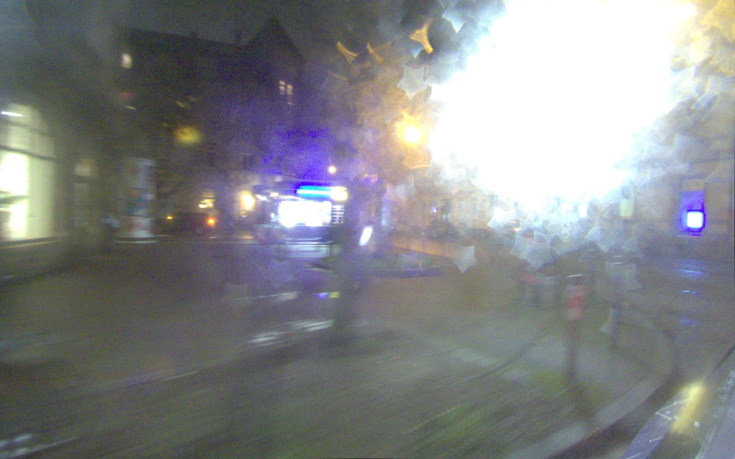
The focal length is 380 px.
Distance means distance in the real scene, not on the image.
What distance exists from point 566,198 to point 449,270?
64.6 ft

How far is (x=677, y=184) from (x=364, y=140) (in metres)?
21.9

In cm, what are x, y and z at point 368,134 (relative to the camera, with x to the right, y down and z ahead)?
(6, -96, 417)

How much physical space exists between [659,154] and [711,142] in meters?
2.35

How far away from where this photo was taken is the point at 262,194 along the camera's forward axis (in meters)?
20.9

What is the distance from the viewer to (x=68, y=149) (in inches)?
367

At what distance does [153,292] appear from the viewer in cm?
659

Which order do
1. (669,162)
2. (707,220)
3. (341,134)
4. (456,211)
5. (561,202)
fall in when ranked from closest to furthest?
(341,134)
(707,220)
(669,162)
(561,202)
(456,211)

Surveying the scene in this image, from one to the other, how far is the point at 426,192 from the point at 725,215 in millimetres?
29674

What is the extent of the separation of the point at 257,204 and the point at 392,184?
80.3ft

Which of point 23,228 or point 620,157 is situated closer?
point 23,228

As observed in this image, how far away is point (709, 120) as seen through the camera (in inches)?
712

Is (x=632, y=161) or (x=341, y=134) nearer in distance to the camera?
(x=341, y=134)

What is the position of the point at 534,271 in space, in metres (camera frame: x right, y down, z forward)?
(3.10, 0.80, 6.85)

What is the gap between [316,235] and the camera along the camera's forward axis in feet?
63.2

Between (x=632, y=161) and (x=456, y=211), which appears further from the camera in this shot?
(x=456, y=211)

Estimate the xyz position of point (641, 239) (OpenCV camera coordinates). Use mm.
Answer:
(14957, 756, 20414)

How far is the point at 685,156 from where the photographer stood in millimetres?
18737

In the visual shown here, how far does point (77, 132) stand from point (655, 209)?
25.2m

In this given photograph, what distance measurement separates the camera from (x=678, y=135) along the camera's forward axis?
19.2 meters

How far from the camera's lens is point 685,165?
18846 millimetres

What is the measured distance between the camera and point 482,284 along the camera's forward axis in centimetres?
857

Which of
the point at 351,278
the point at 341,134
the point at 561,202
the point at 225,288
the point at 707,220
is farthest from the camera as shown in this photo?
the point at 561,202
